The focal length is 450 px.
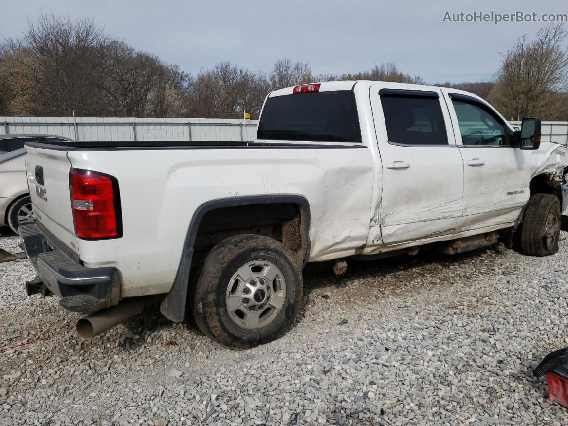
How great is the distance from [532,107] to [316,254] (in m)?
33.0

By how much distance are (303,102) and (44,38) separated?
30.5 meters

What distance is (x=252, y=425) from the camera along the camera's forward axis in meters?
2.57

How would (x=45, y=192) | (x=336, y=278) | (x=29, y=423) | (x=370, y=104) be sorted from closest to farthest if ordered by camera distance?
(x=29, y=423)
(x=45, y=192)
(x=370, y=104)
(x=336, y=278)

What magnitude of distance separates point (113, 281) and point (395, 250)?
8.64 ft

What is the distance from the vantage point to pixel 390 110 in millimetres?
4087

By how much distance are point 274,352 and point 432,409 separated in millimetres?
1172

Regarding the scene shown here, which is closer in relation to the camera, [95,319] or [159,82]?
[95,319]

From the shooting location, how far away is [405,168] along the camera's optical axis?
397 cm

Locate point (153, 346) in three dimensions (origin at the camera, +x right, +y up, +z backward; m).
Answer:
(-1.00, -1.02, -3.48)

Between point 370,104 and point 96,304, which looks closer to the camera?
point 96,304

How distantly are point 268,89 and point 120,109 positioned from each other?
456 inches

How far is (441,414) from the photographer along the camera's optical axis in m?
2.64

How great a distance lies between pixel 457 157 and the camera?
14.4ft

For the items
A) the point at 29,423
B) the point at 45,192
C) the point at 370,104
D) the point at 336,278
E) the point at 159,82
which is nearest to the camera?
the point at 29,423

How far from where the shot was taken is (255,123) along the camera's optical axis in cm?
2374

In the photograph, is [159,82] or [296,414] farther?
[159,82]

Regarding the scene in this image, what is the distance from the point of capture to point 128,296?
2883mm

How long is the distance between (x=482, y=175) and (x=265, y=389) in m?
3.17

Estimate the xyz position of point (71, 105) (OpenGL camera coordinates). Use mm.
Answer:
(-13856, 7012, -29602)

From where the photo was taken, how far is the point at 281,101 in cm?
486

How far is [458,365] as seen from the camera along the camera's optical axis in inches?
123

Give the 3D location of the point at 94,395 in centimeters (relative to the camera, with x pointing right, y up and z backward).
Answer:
(-119, -115, -286)
